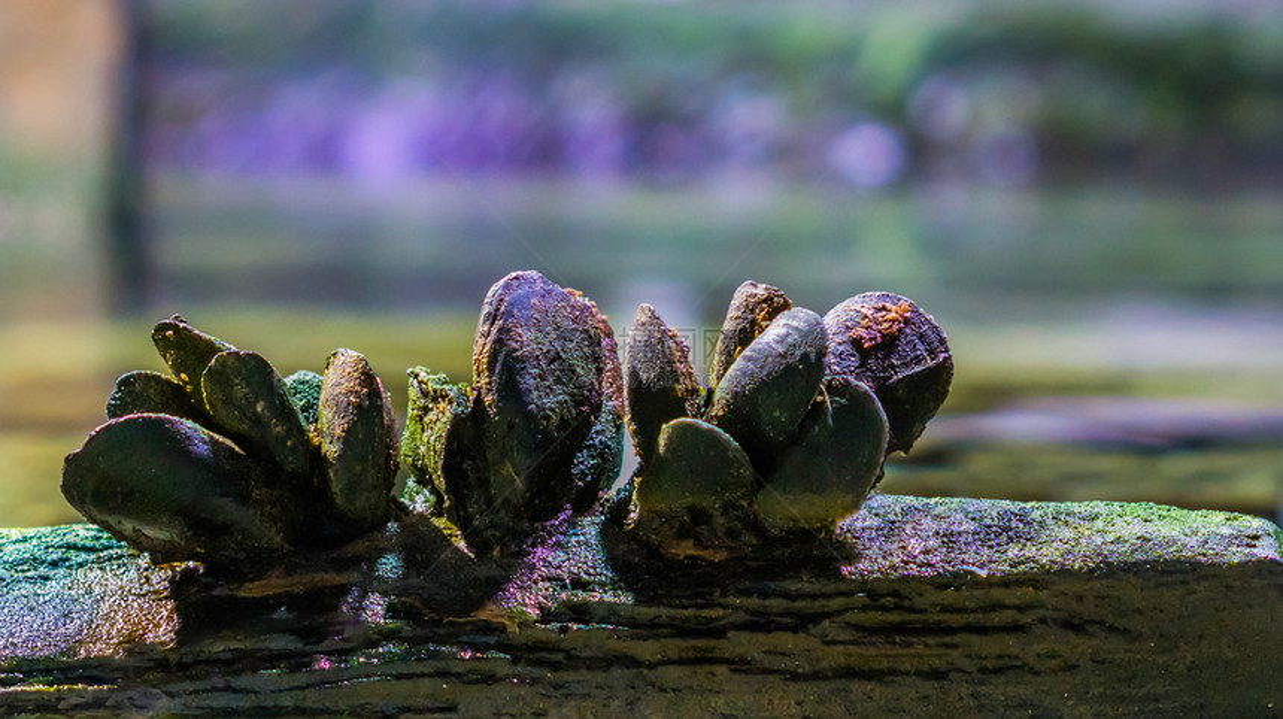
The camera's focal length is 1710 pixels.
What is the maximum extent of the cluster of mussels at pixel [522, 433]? 20.0 cm
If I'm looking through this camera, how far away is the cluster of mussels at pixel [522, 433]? 38.6 cm
